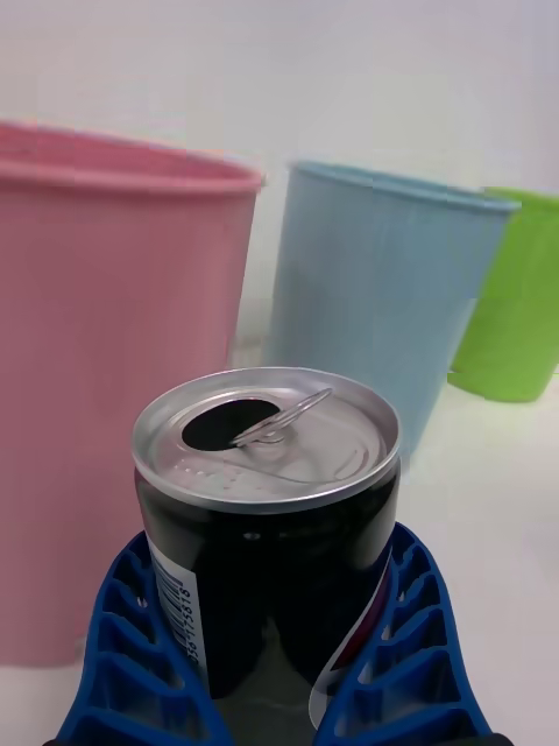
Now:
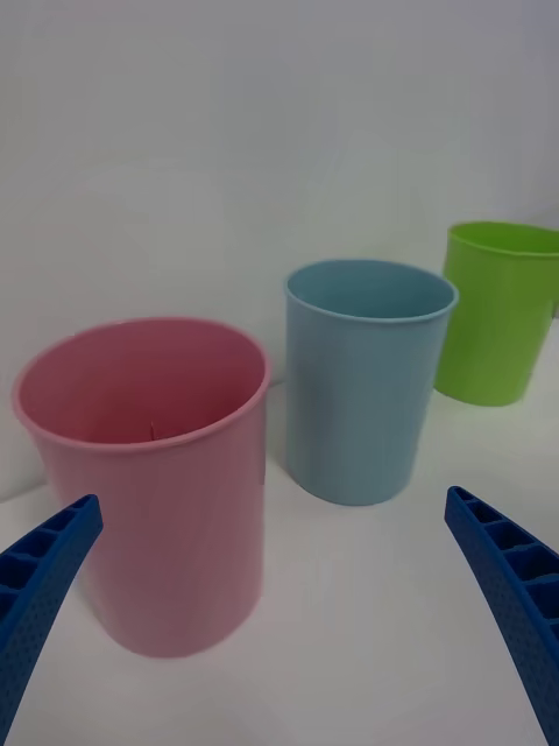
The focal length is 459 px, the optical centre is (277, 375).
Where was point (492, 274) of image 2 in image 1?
[536, 226]
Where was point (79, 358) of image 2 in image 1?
out of view
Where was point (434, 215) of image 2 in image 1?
[460, 180]
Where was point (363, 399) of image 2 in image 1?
[381, 315]
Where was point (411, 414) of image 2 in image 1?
[438, 354]
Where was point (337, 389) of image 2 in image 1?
[346, 297]
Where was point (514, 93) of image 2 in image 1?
out of view
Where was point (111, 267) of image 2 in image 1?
[59, 104]
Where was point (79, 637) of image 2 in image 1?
out of view
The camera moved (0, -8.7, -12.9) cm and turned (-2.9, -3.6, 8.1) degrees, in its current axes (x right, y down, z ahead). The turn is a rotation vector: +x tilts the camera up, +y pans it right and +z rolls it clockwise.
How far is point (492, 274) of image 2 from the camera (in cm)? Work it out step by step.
Same point in image 1: (536, 226)
Lens distortion: small
Corrected for the turn = (536, 226) rotated by (2.9, 3.6, -8.1) degrees = (554, 154)
Shift in y = 154 - 274 = -120 px
Pixels from centre = 154 - 375 = -221 px
Depth = (focal length * move down - pixels from centre * move ahead) / shift = (459 * (-8.7) - (-221) * (-12.9)) / (-120) = (-3993.3 - 2850.9) / (-120) = -6844.2 / (-120) = 57.0 cm
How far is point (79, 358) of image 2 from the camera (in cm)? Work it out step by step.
Same point in image 1: out of view, so can't triangulate
Estimated depth ≈ 35.2 cm
